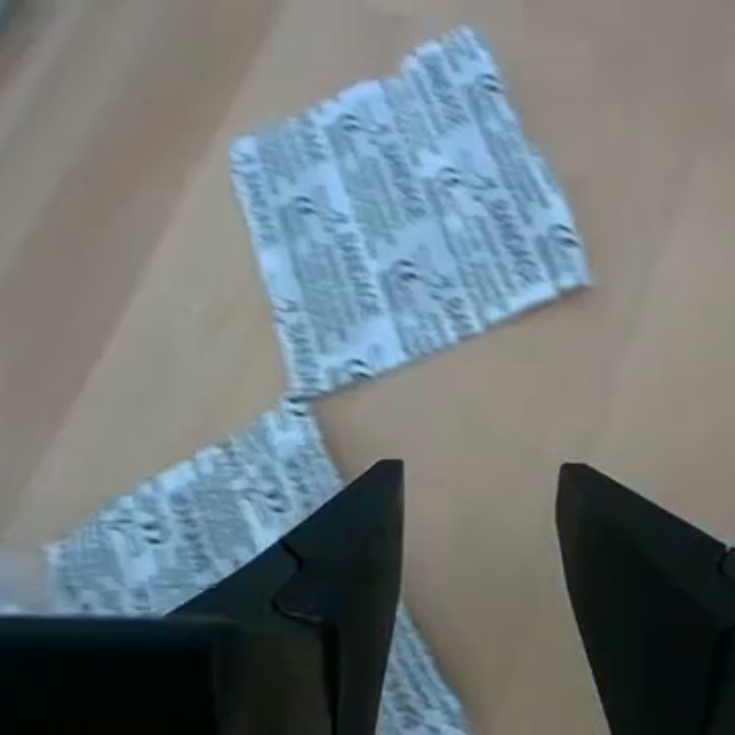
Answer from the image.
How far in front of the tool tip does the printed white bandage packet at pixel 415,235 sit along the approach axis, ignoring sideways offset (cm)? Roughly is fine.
9 centimetres.
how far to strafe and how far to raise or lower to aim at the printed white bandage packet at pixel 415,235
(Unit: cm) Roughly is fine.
1 centimetre left and 3 centimetres up.
